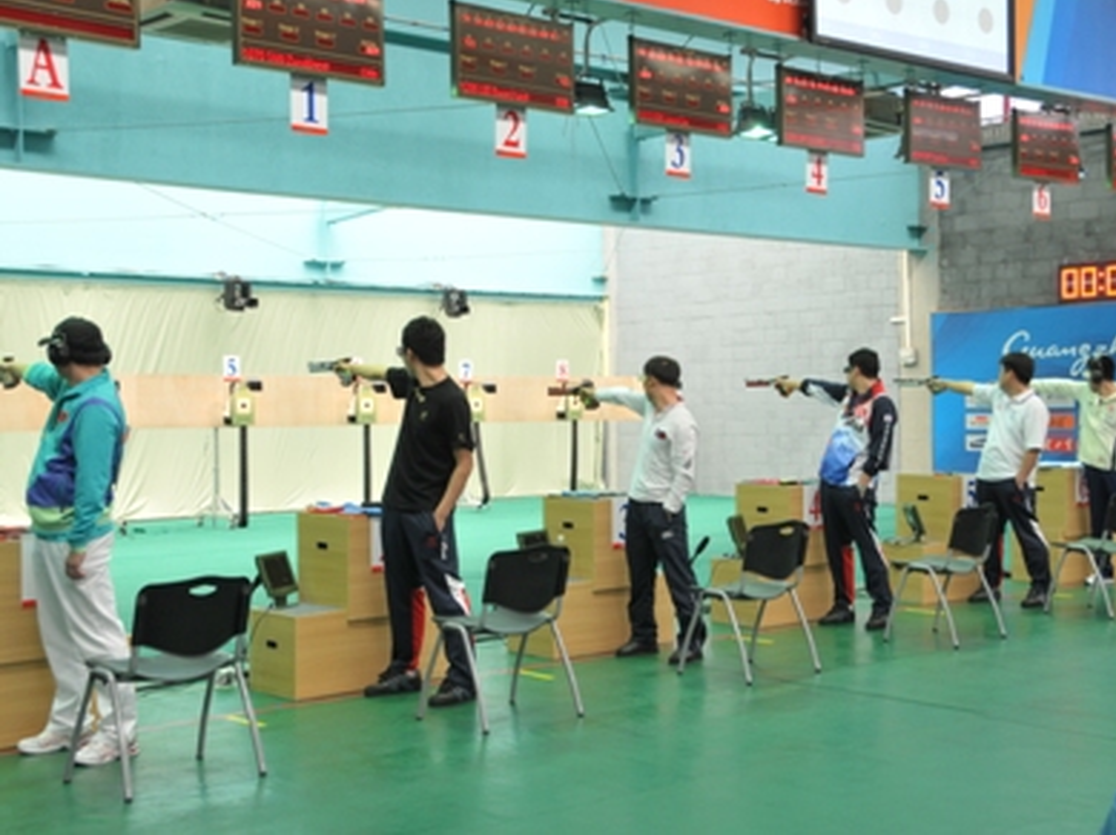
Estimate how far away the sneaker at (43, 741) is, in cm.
691.3
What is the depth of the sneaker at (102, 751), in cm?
672.3
